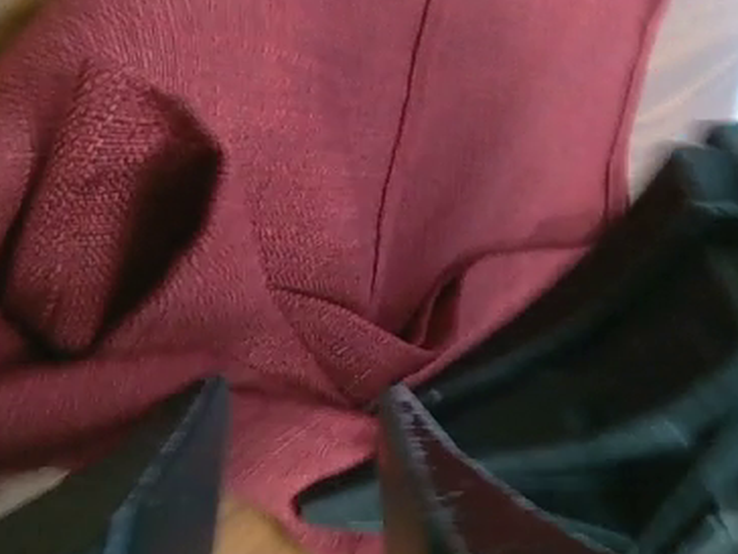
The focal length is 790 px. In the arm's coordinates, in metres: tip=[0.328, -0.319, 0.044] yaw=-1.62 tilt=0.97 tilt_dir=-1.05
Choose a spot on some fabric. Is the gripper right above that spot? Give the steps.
Fabric: pixel (311, 132)
Going straight down, the gripper lands at: (208, 360)
Offset right in the image ≈ 0.038 m
Offset up in the image ≈ 0.040 m
Image right, in the arm's axes = (cos(yaw), sin(yaw)) = (cos(-1.62), sin(-1.62)) = (-0.049, -0.999)
Image up, in the arm's axes = (-sin(yaw), cos(yaw)) = (0.999, -0.049)
Move = offset right · image right + offset up · image up = 0.038 · (-0.049, -0.999) + 0.040 · (0.999, -0.049) = (0.038, -0.040) m
Goal = tip + move = (0.328, -0.319) + (0.038, -0.040) = (0.366, -0.359) m
Distance to move = √(0.038² + (-0.040)²) = 0.055 m
Lined up (within 0.02 m)? 0.055 ≥ 0.02, so no
